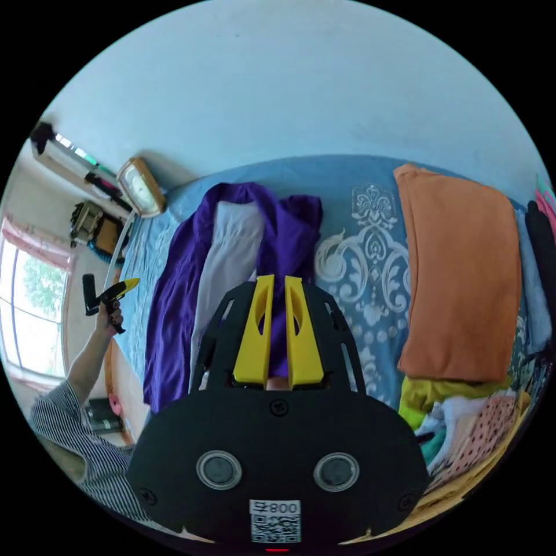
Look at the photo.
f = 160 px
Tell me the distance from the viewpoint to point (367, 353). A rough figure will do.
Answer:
27 centimeters.
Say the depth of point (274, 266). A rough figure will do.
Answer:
37 centimeters.
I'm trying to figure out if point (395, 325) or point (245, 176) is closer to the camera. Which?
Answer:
Point (395, 325).
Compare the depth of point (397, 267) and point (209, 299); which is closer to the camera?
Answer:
Point (397, 267).
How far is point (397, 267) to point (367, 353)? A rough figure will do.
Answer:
19 centimeters.
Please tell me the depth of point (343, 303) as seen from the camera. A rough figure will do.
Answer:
32 centimeters.
